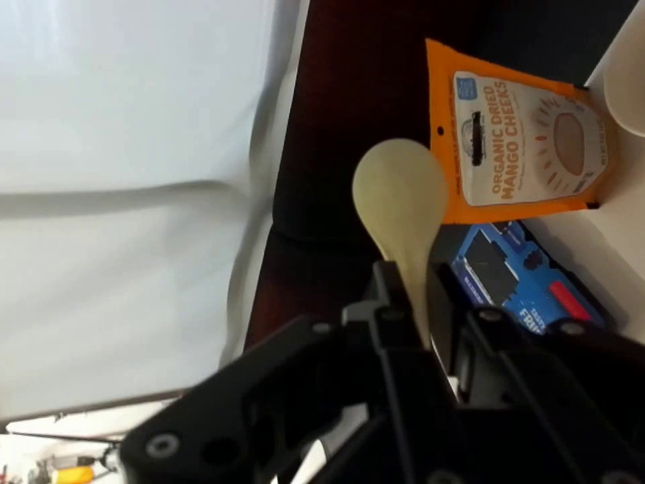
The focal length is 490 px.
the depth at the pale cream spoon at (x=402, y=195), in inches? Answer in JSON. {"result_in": 7.4}
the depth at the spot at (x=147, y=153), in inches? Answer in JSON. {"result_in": 48.7}
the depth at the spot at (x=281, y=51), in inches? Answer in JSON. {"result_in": 44.4}
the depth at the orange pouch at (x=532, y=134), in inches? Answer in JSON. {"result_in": 16.6}
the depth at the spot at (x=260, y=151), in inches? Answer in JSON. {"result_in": 51.6}
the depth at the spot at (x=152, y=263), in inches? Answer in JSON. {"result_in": 60.0}
